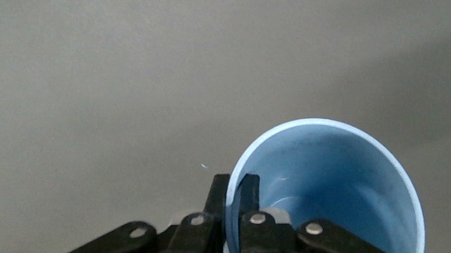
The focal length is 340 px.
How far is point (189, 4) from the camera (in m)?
0.361
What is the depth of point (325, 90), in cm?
37.5
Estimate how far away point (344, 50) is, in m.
0.362
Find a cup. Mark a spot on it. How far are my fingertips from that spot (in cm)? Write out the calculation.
Where the fingertips would meet: at (237, 209), depth ~ 16.4 cm
Cup: at (321, 168), depth ~ 19.9 cm
Ahead = object depth - fingertip depth = 19.9 - 16.4 = 3.5 cm
Right of the fingertips ~ 4.7 cm
Down from the fingertips ~ -1.1 cm
Total distance = sqrt(ahead**2 + right**2 + down**2) = sqrt(3.5**2 + 4.7**2 + (-1.1)**2) = 6.0 cm
